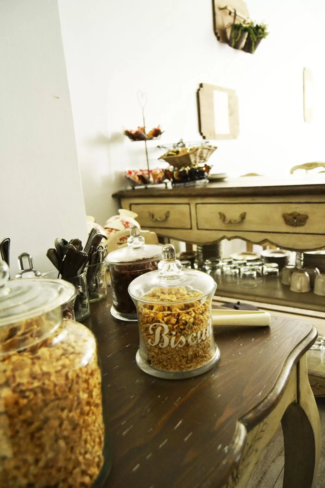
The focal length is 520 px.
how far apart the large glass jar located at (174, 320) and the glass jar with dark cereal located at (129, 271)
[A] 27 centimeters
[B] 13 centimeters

[A]

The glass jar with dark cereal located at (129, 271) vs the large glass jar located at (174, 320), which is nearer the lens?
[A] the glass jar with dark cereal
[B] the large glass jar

[B]

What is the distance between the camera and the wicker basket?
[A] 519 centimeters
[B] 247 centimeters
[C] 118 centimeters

[B]

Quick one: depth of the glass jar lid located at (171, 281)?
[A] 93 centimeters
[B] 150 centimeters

[A]

